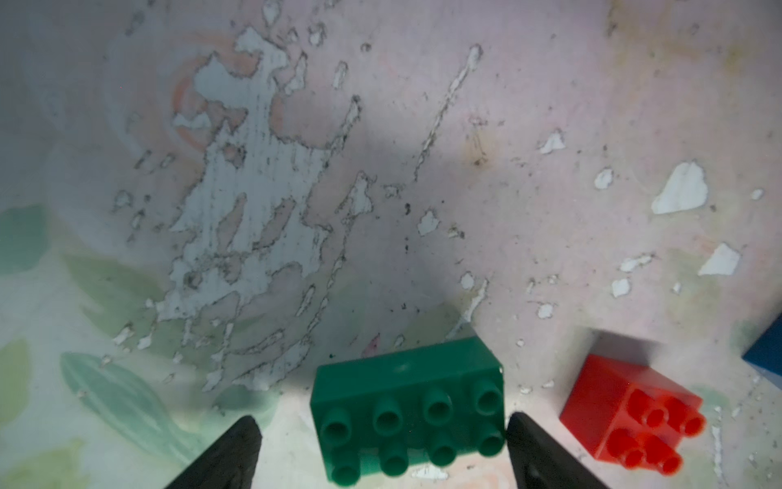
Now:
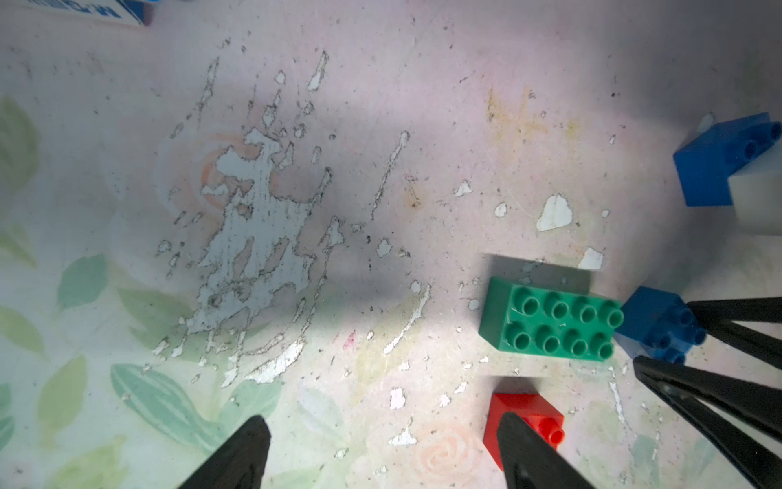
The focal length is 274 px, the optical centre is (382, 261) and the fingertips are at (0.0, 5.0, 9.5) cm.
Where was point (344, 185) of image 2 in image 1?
[378, 125]
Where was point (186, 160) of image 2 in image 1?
[150, 72]
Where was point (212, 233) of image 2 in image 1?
[189, 185]
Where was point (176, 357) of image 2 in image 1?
[144, 350]
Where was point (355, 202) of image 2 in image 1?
[393, 152]
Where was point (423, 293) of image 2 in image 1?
[477, 291]
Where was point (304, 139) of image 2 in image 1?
[323, 48]
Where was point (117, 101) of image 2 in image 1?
out of view
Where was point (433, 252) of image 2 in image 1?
[498, 233]
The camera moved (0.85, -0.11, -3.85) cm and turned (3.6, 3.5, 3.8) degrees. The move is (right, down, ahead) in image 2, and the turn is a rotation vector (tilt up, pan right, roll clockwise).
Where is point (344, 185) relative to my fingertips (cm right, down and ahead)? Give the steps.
Same point in image 1: (378, 125)
Lens distortion: small
Corrected for the turn = (378, 125) rotated by (-3.6, -3.5, -3.8) degrees = (353, 146)
Parallax in y = 146 - 185 = -39 px
Pixels from centre = 146 - 261 = -115 px
Depth = (focal length * move down - pixels from centre * move ahead) / parallax = (274 * (-0.11) - (-115) * (-3.85)) / (-39) = (-30.14 - 442.75) / (-39) = -472.89 / (-39) = 12.1 cm
Right of the camera ≈ -1.7 cm
Down from the camera ≈ -3.2 cm
From the fingertips = (right, down, depth) - fingertips = (-1.7, -3.2, 12.1) - (0.0, 5.0, 9.5) = (-1.7, -8.2, 2.6) cm
Between the fingers? no
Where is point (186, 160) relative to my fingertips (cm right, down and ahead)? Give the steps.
Same point in image 1: (150, 72)
Lens distortion: small
Corrected for the turn = (150, 72) rotated by (-3.6, -3.5, -3.8) degrees = (118, 103)
Parallax in x = 118 - 186 = -68 px
Pixels from centre = 118 - 382 = -264 px
Depth = (focal length * move right - pixels from centre * move ahead) / parallax = (274 * 0.85 - (-264) * (-3.85)) / (-68) = (232.9 - 1016.4) / (-68) = -783.5 / (-68) = 11.5 cm
Right of the camera ≈ -8.2 cm
Down from the camera ≈ -4.0 cm
From the fingertips = (right, down, depth) - fingertips = (-8.2, -4.0, 11.5) - (0.0, 5.0, 9.5) = (-8.2, -9.0, 2.0) cm
Between the fingers? no
